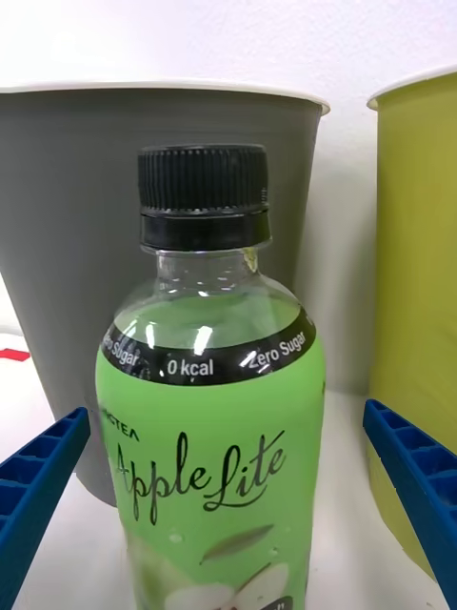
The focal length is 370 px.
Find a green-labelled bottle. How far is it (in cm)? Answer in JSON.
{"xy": [211, 398], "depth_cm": 7.7}
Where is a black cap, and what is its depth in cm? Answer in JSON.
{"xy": [205, 197], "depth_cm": 7.6}
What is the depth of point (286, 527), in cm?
9.6
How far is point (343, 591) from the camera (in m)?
0.188
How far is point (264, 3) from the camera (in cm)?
24.0
